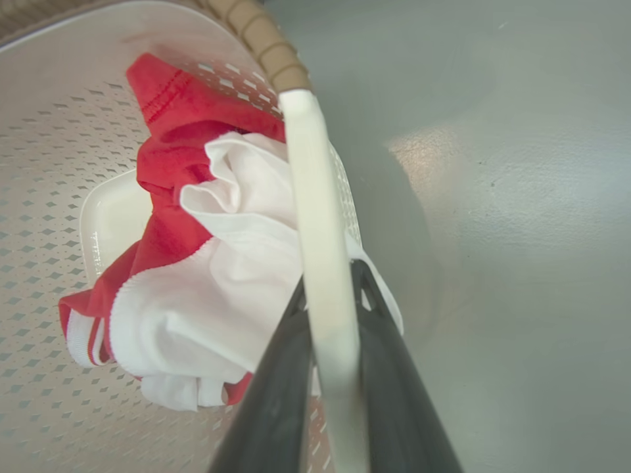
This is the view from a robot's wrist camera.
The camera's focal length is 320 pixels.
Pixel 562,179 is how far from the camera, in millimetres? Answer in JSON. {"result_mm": 182}
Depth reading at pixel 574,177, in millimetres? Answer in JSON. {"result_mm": 180}
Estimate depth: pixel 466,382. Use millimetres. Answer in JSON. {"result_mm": 210}
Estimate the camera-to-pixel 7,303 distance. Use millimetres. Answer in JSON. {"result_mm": 222}
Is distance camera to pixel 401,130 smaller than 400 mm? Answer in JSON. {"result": true}
